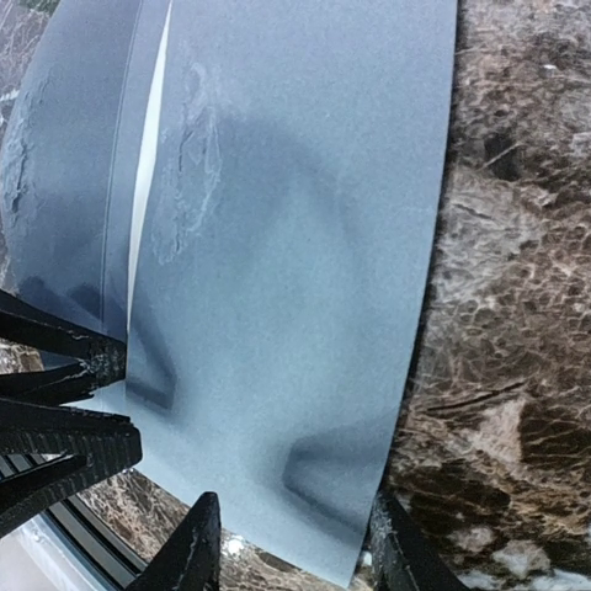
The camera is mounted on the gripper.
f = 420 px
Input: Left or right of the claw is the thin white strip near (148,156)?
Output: left
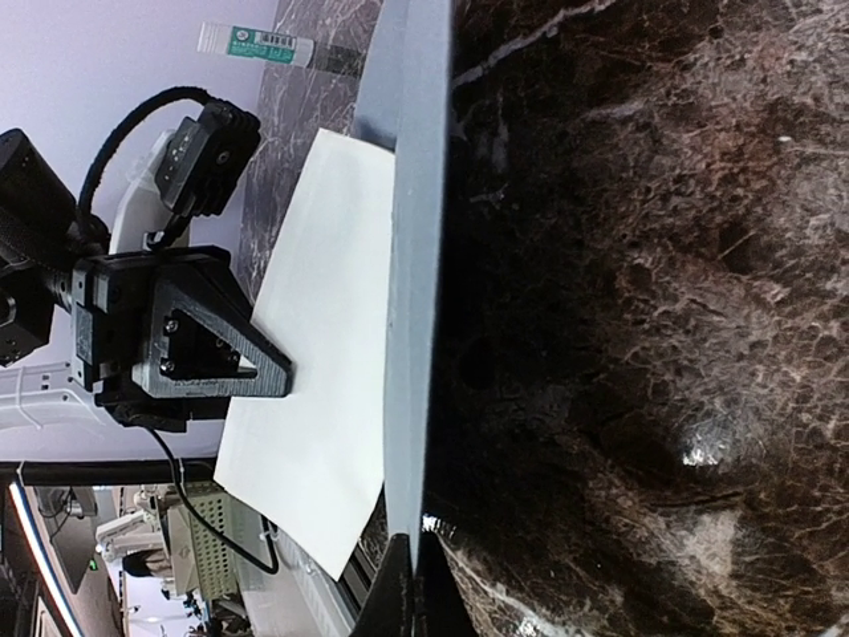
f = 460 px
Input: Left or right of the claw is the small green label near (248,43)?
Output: left
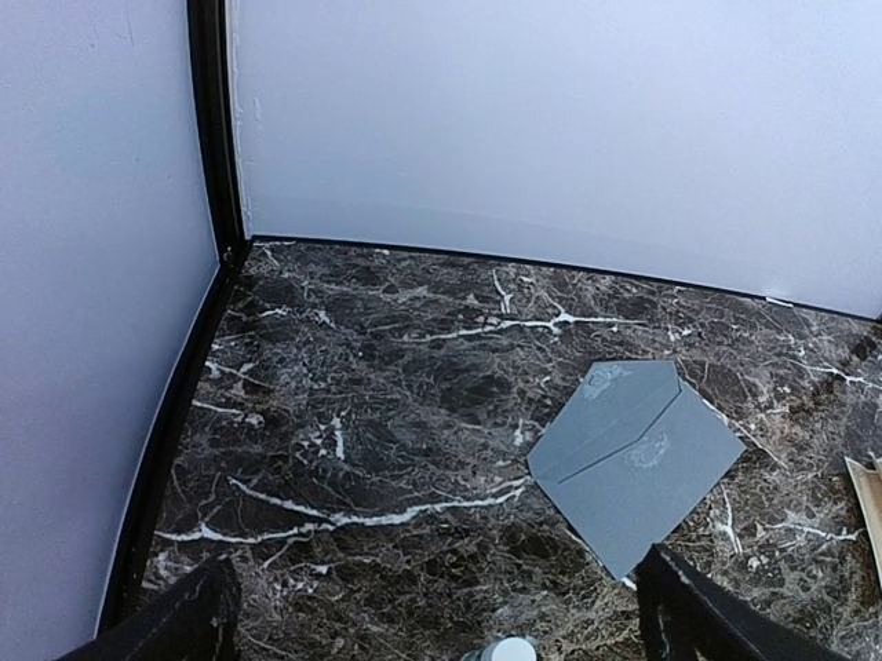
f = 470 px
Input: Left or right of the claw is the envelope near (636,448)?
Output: right
